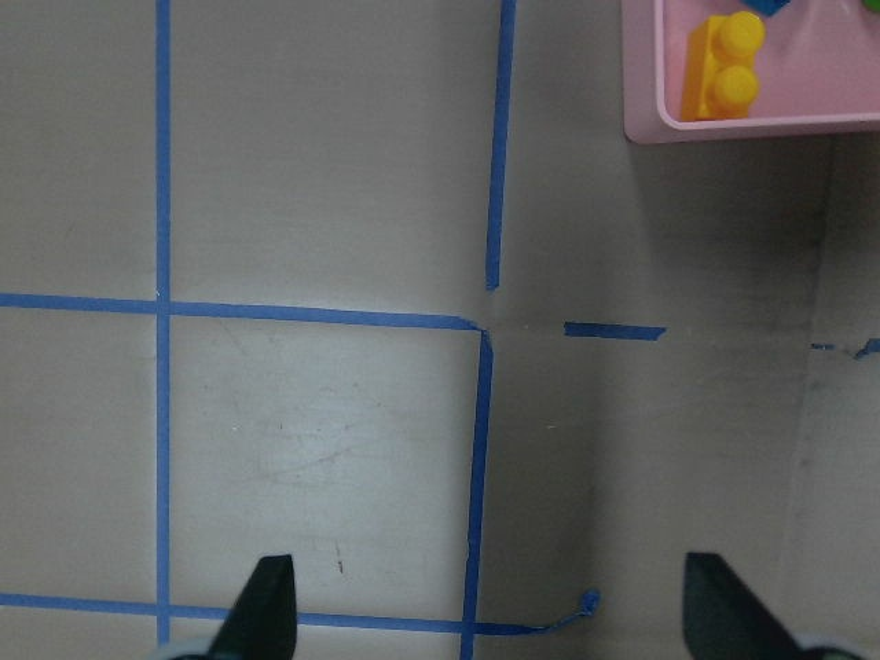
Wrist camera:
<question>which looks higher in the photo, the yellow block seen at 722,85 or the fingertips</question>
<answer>The yellow block seen at 722,85 is higher in the photo.</answer>
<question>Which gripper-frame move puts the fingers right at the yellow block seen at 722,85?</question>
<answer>157mm to the right, 182mm up and 254mm forward in the gripper frame.</answer>
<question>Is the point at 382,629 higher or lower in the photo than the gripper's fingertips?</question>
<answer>In the photo, the point at 382,629 appears lower than the gripper's fingertips.</answer>
